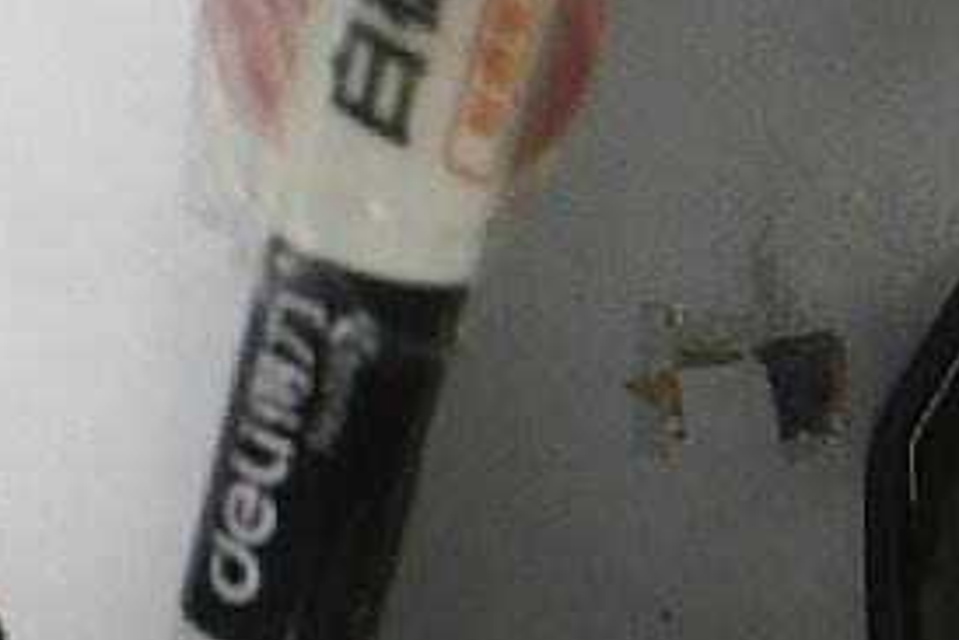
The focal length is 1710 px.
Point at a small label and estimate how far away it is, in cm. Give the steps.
Pixel: (337, 372)
Edge pixels: (222, 436), (412, 485)
Size in the image = sqrt((412 - 222)^2 + (485 - 436)^2) = 196 px
Real size ≈ 1.4 cm
Depth = focal length * real size / size in the image = 1710 * 1.4 / 196 = 12.2 cm
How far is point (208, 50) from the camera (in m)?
0.129
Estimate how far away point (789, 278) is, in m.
1.050
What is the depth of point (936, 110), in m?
1.065
